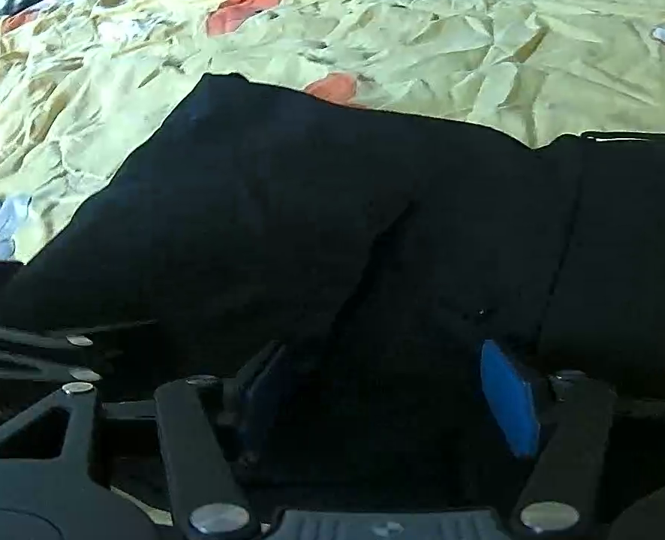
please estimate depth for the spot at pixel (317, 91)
Estimated at 33.7 cm.

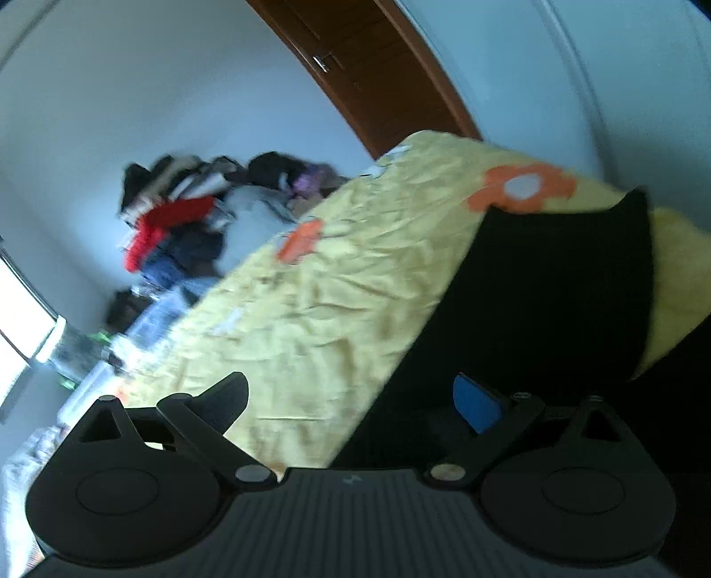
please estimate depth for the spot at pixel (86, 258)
Estimated at 229.7 cm.

